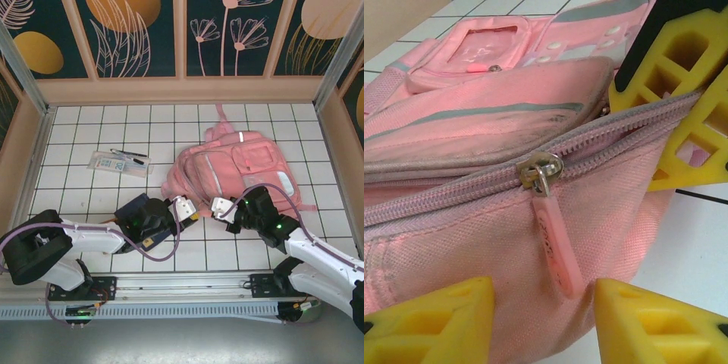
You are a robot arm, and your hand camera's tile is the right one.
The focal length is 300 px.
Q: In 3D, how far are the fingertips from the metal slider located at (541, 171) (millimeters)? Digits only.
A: 39
